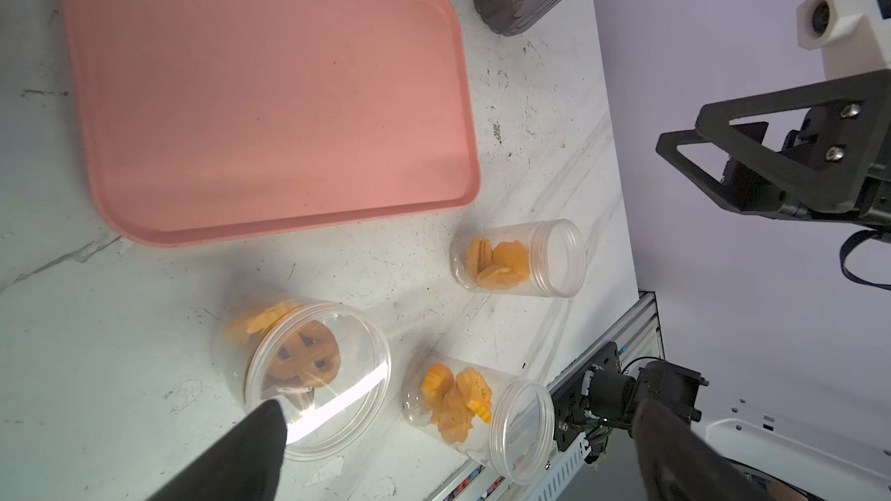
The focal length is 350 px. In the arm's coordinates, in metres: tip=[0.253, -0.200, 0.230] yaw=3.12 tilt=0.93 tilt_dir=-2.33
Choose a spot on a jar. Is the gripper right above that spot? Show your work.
Jar: at (484, 411)
Where the gripper would land: (329, 363)
Offset right in the picture: about 0.128 m
Offset up in the picture: about -0.052 m
Picture right, in the arm's axes = (cos(yaw), sin(yaw)) = (cos(3.12), sin(3.12)) = (-1.000, 0.022)
Picture up, in the arm's axes = (-sin(yaw), cos(yaw)) = (-0.022, -1.000)
Move = offset right * picture right + offset up * picture up = 0.128 * (-1.000, 0.022) + (-0.052) * (-0.022, -1.000) = (-0.127, 0.055) m
Target = tip + move = (0.253, -0.200) + (-0.127, 0.055) = (0.126, -0.145) m
Distance to move = sqrt((-0.127)^2 + 0.055^2) = 0.138 m
Lined up (within 0.02 m)? 0.138 >= 0.02, so no
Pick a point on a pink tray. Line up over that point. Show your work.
Pink tray: at (271, 82)
Where the gripper would land: (329, 363)
Offset right in the picture: about -0.013 m
Offset up in the picture: about 0.177 m
Picture right, in the arm's axes = (cos(yaw), sin(yaw)) = (cos(3.12), sin(3.12)) = (-1.000, 0.022)
Picture up, in the arm's axes = (-sin(yaw), cos(yaw)) = (-0.022, -1.000)
Move = offset right * picture right + offset up * picture up = -0.013 * (-1.000, 0.022) + 0.177 * (-0.022, -1.000) = (0.009, -0.177) m
Target = tip + move = (0.253, -0.200) + (0.009, -0.177) = (0.262, -0.377) m
Distance to move = sqrt(0.009^2 + (-0.177)^2) = 0.177 m
Lined up before moving (within 0.02 m)? 0.177 >= 0.02, so no
